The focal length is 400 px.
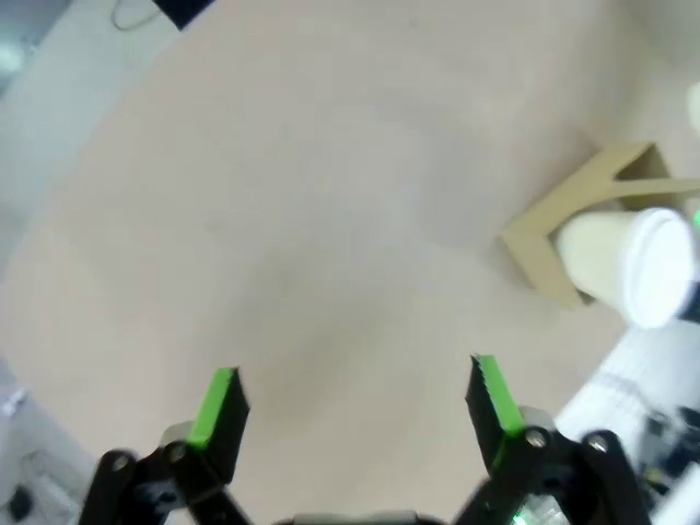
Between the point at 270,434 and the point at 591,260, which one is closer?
the point at 591,260

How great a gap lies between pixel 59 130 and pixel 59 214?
46.60 inches

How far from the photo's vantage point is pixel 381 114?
0.37 metres

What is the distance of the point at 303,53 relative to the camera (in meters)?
0.36

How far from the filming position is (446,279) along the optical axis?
0.39 m

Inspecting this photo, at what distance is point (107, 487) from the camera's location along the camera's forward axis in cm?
8.1

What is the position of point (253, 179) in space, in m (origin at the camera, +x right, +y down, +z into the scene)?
(-0.092, -0.085, 0.366)

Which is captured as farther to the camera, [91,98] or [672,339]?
[91,98]

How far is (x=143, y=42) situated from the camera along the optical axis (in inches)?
44.79

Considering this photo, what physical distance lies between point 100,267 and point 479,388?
1.282 feet

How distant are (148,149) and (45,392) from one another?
0.32m

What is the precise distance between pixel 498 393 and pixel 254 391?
32.0cm

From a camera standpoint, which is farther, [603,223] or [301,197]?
[301,197]

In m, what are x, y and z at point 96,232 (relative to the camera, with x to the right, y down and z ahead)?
(-0.266, -0.038, 0.358)

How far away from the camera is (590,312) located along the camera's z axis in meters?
0.41

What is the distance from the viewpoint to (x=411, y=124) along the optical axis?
14.66 inches

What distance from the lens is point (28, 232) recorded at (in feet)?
1.15

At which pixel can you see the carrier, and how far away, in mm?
(534,234), 319 mm
